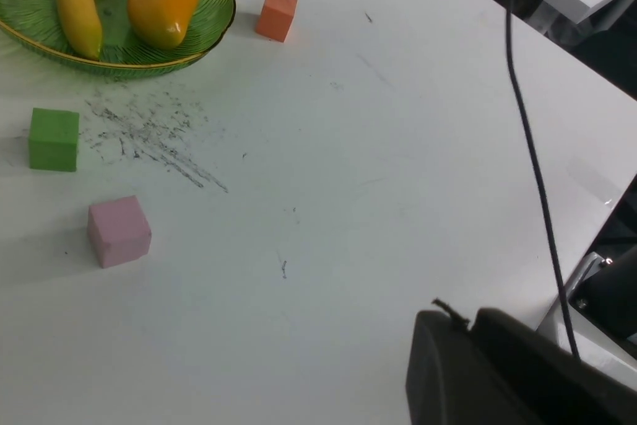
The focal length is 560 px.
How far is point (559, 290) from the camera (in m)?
0.528
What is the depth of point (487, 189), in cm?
60.7
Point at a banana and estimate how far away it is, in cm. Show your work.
Position in the image: (77, 10)
Endpoints: (61, 23), (97, 14)
Apparent span = √((97 - 61)² + (23 - 14)²) = 37 px
Real span ≈ 3.4 cm
Depth = focal length · real span / apparent span = 560 · 3.4 / 37 = 51.5 cm
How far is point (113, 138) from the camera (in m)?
0.495
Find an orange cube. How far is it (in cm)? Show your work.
Position in the image: (278, 13)
Endpoints: (261, 10), (291, 21)
Apparent span = √((291 - 261)² + (21 - 10)²) = 32 px
Real span ≈ 3.5 cm
Depth = focal length · real span / apparent span = 560 · 3.5 / 32 = 61.2 cm
